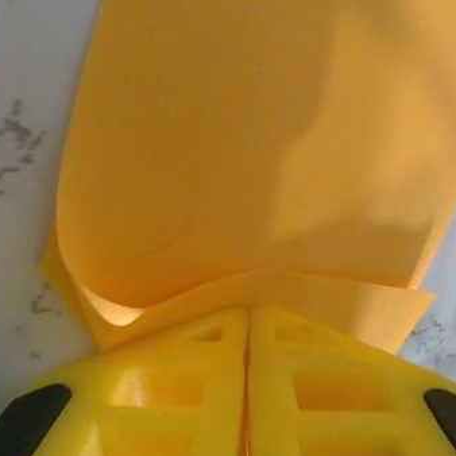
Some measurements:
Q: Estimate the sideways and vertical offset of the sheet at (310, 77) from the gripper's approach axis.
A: Right: 9 millimetres and up: 46 millimetres.
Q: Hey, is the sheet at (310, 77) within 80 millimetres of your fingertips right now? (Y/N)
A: Y.
